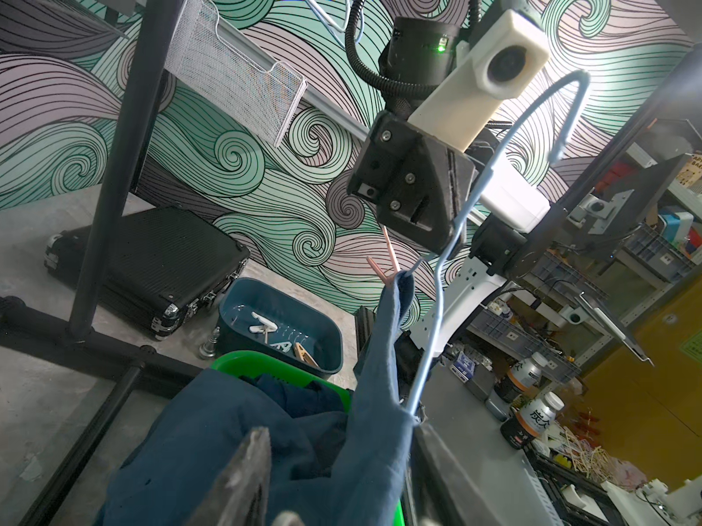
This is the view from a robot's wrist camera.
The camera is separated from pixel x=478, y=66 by 183mm.
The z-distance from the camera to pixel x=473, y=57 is 187mm.
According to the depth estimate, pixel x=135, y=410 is 359mm from the camera.
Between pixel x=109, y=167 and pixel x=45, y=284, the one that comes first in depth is pixel x=109, y=167.
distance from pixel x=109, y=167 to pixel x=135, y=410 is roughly 277mm
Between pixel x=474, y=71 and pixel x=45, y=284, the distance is 590mm.
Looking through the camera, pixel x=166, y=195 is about 797mm away.
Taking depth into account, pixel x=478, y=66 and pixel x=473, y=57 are 9mm apart.
